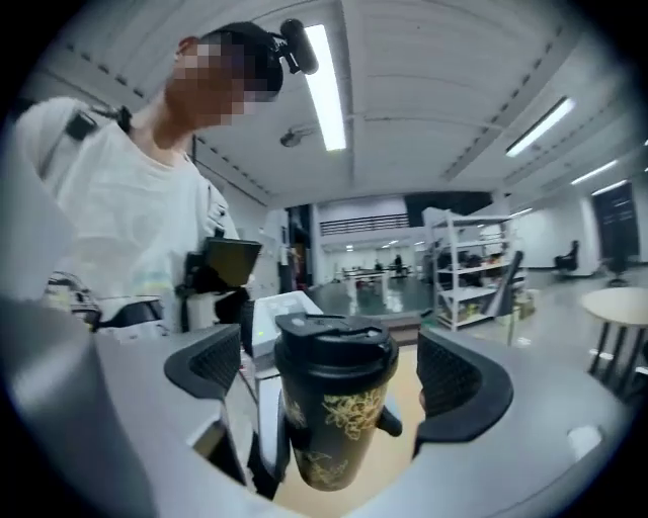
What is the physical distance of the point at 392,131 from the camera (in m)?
1.451

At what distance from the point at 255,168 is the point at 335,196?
1504 millimetres

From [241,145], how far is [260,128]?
0.380m

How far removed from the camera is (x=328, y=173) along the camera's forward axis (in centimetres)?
241.6

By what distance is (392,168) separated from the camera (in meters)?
2.249

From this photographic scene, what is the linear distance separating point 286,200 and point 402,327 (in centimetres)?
320.3

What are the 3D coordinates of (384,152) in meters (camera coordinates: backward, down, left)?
(-1.863, -1.513, -0.811)

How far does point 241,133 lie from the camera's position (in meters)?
1.317

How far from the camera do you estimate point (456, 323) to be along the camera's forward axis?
178.0 centimetres

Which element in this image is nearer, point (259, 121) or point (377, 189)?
point (259, 121)

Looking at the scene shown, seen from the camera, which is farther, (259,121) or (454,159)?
(454,159)

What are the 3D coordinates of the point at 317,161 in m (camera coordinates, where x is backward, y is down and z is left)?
(-2.061, -1.441, 0.152)

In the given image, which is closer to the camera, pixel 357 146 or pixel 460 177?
pixel 357 146

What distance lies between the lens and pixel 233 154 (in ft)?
5.341

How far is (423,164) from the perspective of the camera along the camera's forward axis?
2.079 meters

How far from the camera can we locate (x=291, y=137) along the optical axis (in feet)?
3.847

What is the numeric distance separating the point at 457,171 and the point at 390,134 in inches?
58.51
